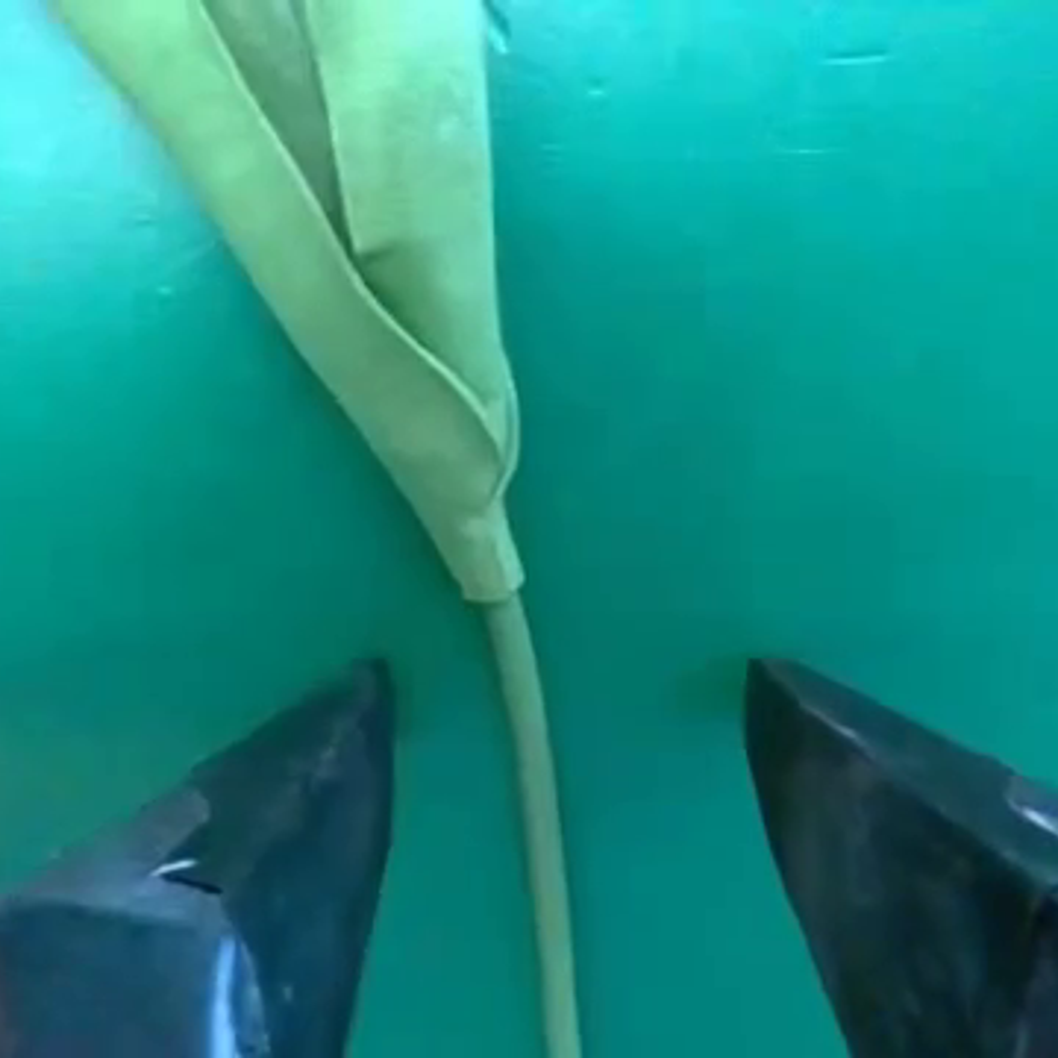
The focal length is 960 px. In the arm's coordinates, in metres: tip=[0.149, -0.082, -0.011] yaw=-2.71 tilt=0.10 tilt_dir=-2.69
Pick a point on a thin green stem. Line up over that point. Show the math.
Thin green stem: pixel (530, 809)
Where the gripper would land: (568, 703)
Error right in the image ≈ -0.004 m
Error up in the image ≈ -0.011 m
Image right, in the arm's axes = (cos(yaw), sin(yaw)) = (cos(-2.71), sin(-2.71)) = (-0.908, -0.418)
Image up, in the arm's axes = (-sin(yaw), cos(yaw)) = (0.418, -0.908)
Move = error right · image right + error up · image up = -0.004 · (-0.908, -0.418) + (-0.011) · (0.418, -0.908) = (-0.001, 0.012) m
Target = tip + move = (0.149, -0.082) + (-0.001, 0.012) = (0.148, -0.070) m
Length of the move = √((-0.001)² + 0.012²) = 0.012 m
Lined up before the move (within 0.02 m)? 0.012 < 0.02, so yes
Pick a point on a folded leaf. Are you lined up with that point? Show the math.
Folded leaf: pixel (383, 265)
Where the gripper would land: (568, 703)
Error right in the image ≈ -0.019 m
Error up in the image ≈ 0.050 m
Image right, in the arm's axes = (cos(yaw), sin(yaw)) = (cos(-2.71), sin(-2.71)) = (-0.908, -0.418)
Image up, in the arm's axes = (-sin(yaw), cos(yaw)) = (0.418, -0.908)
Move = error right · image right + error up · image up = -0.019 · (-0.908, -0.418) + 0.050 · (0.418, -0.908) = (0.038, -0.037) m
Target = tip + move = (0.149, -0.082) + (0.038, -0.037) = (0.187, -0.119) m
Length of the move = √(0.038² + (-0.037)²) = 0.053 m
Lined up (within 0.02 m)? 0.053 ≥ 0.02, so no
